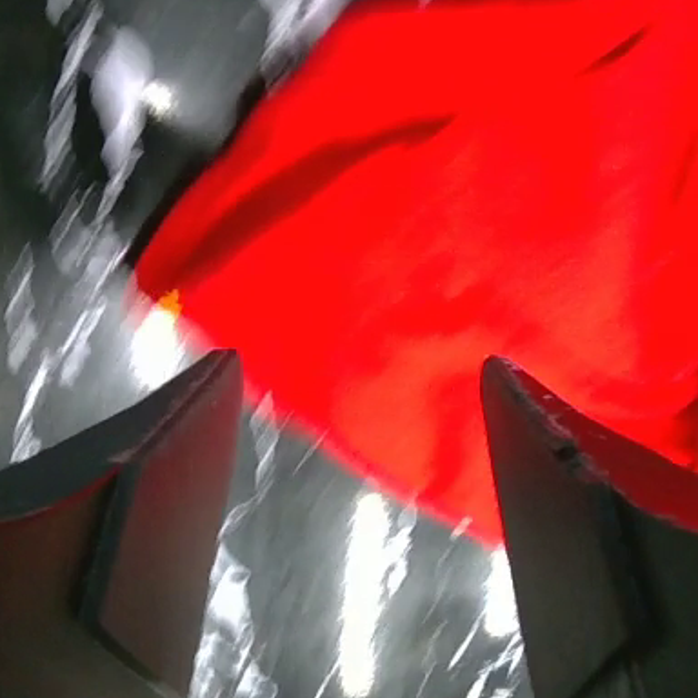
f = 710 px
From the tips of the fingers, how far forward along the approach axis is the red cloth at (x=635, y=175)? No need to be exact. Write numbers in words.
Eleven centimetres
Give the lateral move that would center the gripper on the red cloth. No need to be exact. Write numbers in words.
Right nine centimetres
